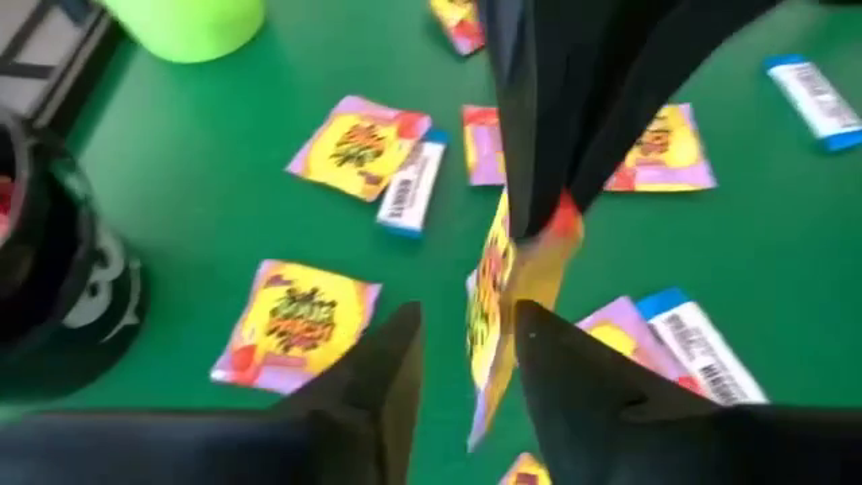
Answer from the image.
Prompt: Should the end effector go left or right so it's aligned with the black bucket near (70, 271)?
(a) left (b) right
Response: a

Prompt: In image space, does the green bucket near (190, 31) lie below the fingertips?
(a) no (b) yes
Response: a

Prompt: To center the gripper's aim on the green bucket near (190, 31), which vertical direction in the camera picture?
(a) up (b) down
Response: a

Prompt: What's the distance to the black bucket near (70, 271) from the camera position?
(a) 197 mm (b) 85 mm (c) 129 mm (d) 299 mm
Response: a

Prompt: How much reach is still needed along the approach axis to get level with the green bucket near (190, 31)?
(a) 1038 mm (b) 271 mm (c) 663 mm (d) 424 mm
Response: b

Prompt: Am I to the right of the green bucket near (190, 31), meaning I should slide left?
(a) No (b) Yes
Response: b

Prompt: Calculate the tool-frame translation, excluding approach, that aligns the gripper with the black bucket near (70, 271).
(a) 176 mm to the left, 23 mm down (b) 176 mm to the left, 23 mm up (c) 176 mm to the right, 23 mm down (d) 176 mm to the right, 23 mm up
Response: a

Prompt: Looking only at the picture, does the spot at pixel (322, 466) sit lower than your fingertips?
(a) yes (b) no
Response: a

